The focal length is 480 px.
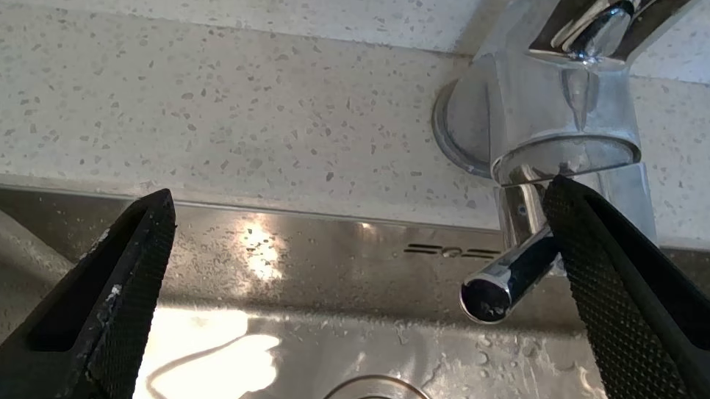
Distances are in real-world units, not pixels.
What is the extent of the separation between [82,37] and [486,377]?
0.38 meters

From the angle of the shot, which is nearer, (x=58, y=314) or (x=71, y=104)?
(x=58, y=314)

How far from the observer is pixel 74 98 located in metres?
0.21

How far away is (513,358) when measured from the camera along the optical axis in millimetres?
416

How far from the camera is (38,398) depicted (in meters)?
0.06

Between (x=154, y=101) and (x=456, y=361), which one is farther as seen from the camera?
(x=456, y=361)

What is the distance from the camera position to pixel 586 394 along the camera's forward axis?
0.42 m

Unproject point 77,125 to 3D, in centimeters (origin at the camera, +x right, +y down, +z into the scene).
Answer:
(-12.3, -3.3, 20.4)

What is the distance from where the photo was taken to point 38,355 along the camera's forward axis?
7.0 centimetres

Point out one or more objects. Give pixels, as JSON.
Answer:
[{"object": "lever", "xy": [504, 286]}]

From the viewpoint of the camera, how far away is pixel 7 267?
23.0 cm

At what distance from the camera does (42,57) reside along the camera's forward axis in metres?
0.21

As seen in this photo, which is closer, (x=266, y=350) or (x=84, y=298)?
(x=84, y=298)

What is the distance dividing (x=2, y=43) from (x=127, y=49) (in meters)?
0.05

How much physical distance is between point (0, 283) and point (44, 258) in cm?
3.0

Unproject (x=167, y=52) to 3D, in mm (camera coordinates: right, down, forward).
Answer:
(-90, -71, 227)

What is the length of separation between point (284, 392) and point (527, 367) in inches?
8.21

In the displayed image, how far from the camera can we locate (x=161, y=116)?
21.7cm
